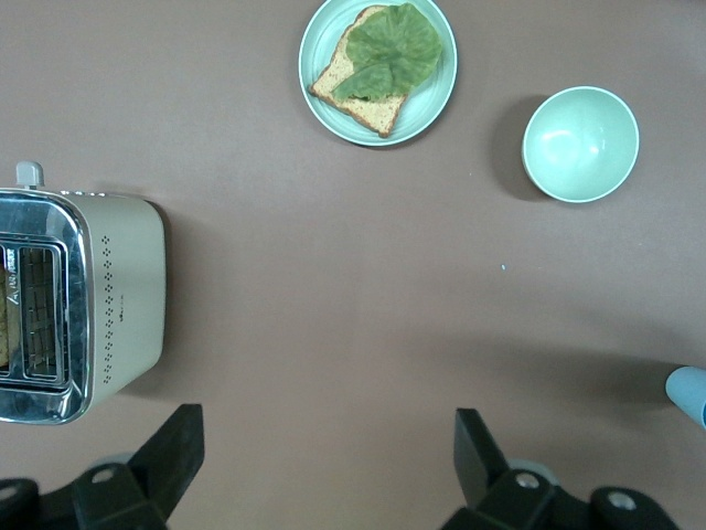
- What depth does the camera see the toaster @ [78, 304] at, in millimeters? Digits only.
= 435
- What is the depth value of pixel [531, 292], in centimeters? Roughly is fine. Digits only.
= 58
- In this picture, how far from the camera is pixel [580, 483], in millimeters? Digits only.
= 617
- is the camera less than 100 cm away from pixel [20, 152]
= Yes
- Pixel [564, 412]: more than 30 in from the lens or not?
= No
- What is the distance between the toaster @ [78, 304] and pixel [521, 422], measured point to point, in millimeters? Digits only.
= 580
